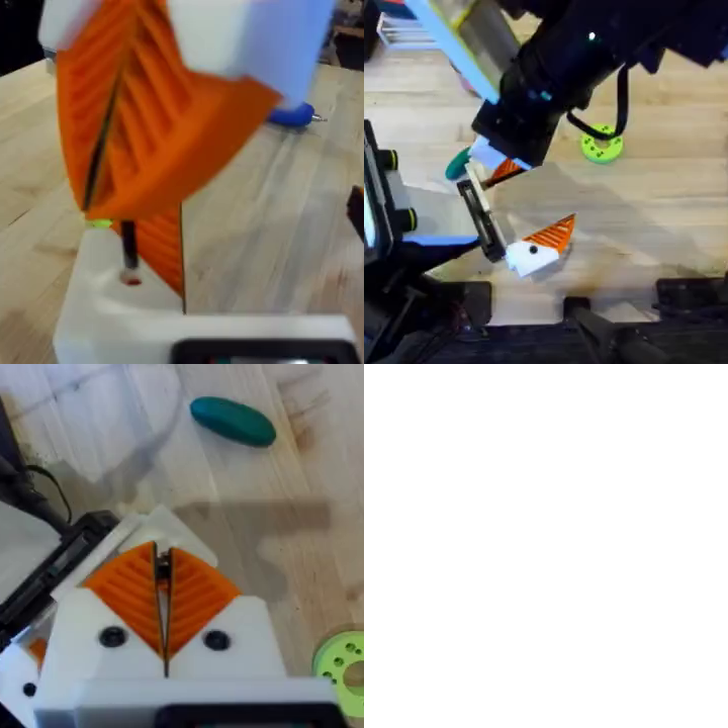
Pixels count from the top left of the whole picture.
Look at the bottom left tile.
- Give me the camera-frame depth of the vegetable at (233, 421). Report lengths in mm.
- 364 millimeters
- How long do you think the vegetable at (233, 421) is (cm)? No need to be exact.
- 9 centimeters
